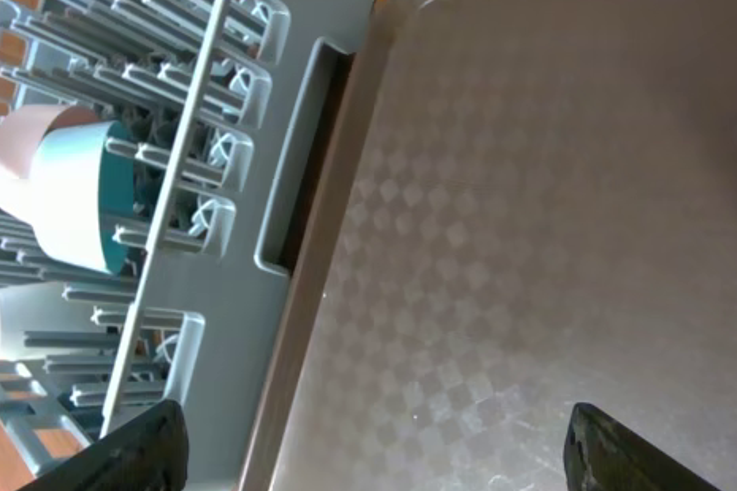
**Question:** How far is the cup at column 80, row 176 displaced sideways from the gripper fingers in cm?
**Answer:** 19.6 centimetres to the left

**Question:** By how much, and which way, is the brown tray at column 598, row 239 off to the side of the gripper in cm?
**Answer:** 10.1 centimetres to the right

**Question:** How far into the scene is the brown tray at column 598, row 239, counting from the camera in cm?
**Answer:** around 22.8 centimetres

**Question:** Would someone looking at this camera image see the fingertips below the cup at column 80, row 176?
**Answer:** yes

